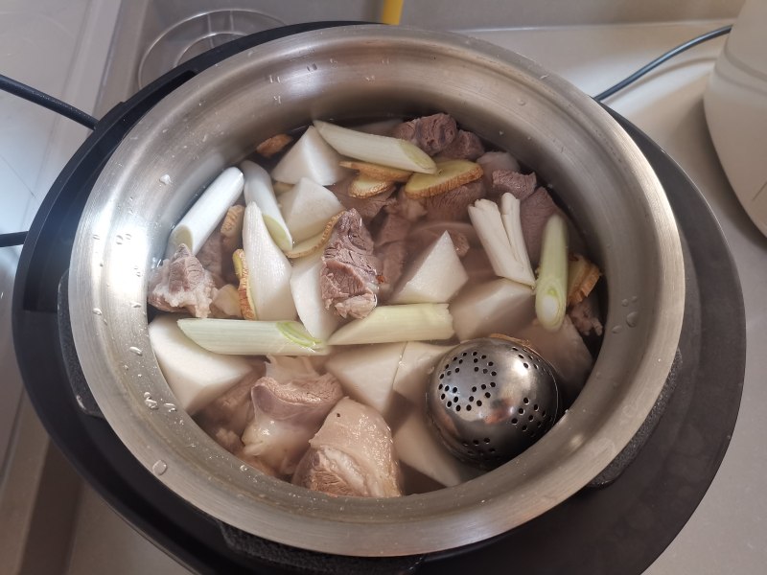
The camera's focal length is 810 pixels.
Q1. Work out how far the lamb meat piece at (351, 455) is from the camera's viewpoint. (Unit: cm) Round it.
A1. 34

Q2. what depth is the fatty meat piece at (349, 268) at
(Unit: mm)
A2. 368

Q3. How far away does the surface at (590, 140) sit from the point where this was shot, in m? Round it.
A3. 0.36

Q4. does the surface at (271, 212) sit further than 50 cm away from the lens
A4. No.

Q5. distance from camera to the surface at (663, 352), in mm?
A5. 309

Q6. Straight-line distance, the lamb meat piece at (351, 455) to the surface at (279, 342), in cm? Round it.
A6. 6

